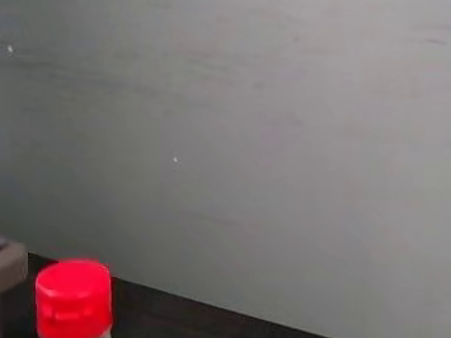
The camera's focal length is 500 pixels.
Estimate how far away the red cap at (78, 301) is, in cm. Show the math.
Physical size ≈ 2.8 cm
Opposite edges: (36, 303), (111, 301)
Size in pixels = √((111 - 36)² + (303 - 301)²) = 75 px
Depth = focal length × physical size / size in pixels = 500 × 2.8 / 75 = 18.7 cm
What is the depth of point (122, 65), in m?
0.79
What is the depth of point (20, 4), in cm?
81.6
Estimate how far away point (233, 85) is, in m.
0.74
